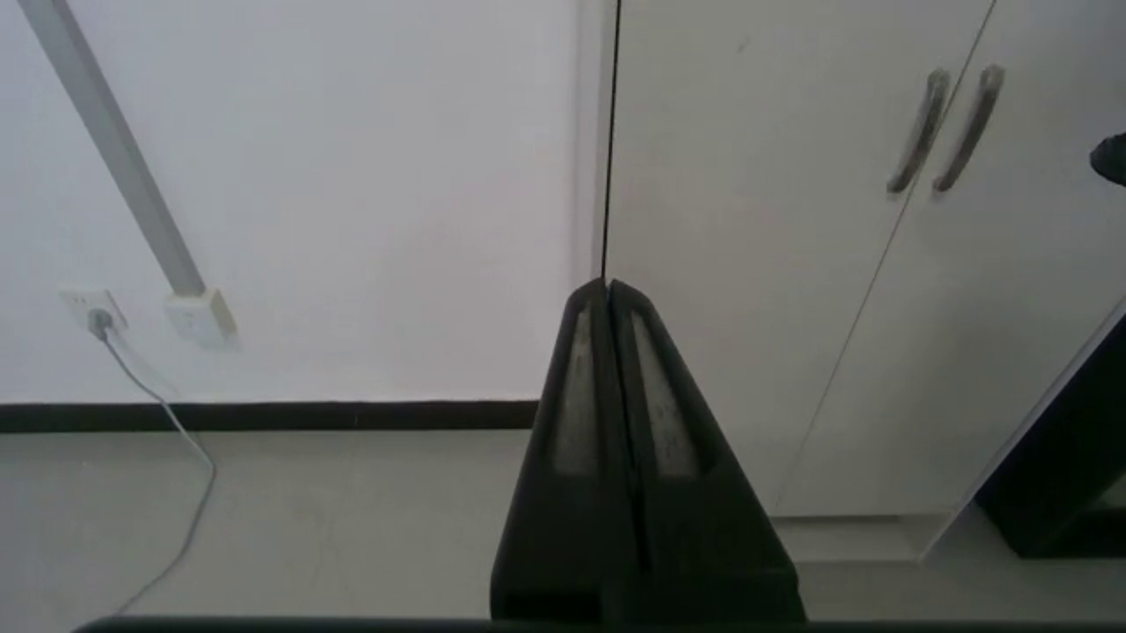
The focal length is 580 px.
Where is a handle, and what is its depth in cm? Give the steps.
Position in the image: (928, 116)
Opposite edges: (898, 192), (944, 72)
Apparent size = √((944 − 898)² + (192 − 72)²) = 129 px
Real size ≈ 9.8 cm
Depth = focal length × real size / apparent size = 580 × 9.8 / 129 = 44.1 cm
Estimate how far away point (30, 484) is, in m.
1.001
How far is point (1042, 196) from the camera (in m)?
0.511
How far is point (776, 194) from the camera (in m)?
0.499
